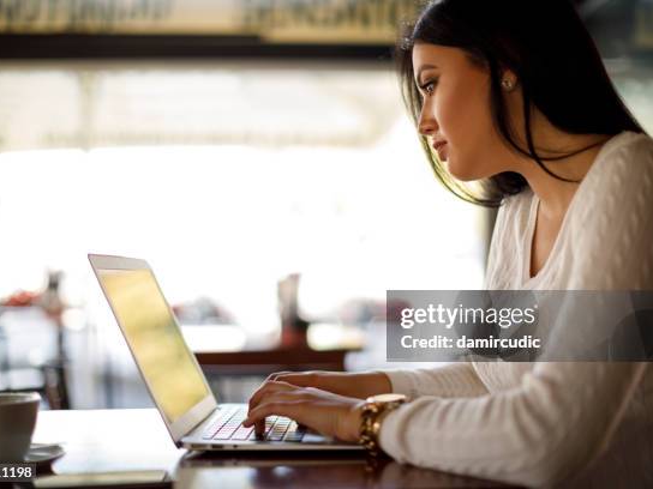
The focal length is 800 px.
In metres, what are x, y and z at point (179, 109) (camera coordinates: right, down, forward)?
(-0.88, -0.81, 4.74)

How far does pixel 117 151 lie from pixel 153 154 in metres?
0.25

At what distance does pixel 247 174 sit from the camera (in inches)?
205

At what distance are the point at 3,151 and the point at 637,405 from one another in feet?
13.9

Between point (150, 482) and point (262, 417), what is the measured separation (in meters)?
0.24

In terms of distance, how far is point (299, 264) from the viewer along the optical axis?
529 centimetres

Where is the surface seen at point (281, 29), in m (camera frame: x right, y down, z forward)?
(-0.22, -1.06, 3.92)

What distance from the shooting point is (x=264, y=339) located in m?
3.87

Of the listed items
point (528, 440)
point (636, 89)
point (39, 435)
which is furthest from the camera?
point (636, 89)

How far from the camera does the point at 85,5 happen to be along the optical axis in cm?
381

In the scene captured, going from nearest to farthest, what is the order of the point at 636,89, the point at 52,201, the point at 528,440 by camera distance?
the point at 528,440 < the point at 636,89 < the point at 52,201

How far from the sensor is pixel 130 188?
4925 mm

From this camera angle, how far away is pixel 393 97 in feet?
16.0

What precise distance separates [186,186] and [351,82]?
128cm

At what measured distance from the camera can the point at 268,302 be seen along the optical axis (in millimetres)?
5524

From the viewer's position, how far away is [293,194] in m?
5.35

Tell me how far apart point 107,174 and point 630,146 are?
409cm

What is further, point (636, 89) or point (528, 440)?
point (636, 89)

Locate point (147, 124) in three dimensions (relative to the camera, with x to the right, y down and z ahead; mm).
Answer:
(-1084, -729, 4804)

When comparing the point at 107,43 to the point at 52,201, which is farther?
the point at 52,201

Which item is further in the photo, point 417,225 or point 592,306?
point 417,225

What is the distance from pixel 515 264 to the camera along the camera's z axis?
140 centimetres

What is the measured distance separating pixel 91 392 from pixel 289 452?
159 inches
